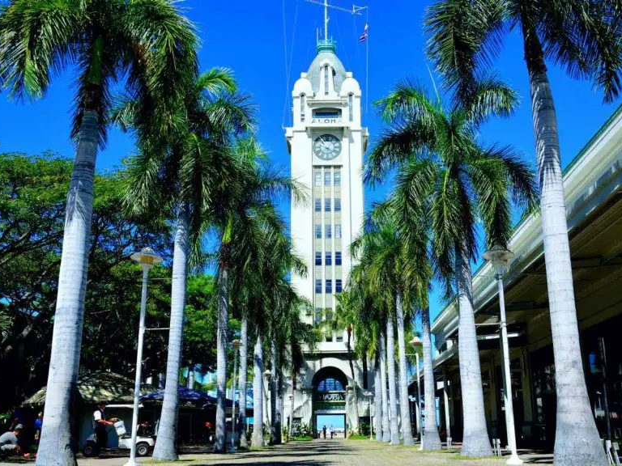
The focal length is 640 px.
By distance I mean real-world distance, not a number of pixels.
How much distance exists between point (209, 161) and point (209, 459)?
31.2ft

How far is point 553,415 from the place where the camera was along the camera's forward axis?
27987mm

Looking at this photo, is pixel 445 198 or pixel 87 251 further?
pixel 445 198

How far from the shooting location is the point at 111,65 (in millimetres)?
14120

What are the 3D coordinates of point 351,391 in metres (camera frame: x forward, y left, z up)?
(72.37, -4.62, -17.85)

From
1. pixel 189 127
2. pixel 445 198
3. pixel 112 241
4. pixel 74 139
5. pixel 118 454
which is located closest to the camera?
pixel 74 139

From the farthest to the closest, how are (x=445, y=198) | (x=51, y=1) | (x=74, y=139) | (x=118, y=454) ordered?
(x=118, y=454)
(x=445, y=198)
(x=74, y=139)
(x=51, y=1)

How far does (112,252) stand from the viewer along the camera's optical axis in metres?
32.6

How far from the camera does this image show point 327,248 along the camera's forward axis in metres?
76.8

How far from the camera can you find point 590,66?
538 inches

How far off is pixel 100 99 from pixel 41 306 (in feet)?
74.5

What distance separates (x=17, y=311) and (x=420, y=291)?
1933 centimetres

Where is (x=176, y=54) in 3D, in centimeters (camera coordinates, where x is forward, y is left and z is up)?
(1341, 276, 369)

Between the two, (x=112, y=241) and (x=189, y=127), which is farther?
(x=112, y=241)

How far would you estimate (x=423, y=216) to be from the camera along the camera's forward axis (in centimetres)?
2078

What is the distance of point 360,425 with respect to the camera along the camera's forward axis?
6671cm

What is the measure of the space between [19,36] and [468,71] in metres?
9.08

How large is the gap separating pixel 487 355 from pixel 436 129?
24.0m

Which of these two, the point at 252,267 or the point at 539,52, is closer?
the point at 539,52

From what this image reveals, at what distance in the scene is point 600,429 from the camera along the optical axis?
23910mm

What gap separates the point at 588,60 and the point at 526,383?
866 inches

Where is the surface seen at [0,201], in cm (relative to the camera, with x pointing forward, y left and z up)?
(2593, 1223, 123)

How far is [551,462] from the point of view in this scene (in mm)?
15335
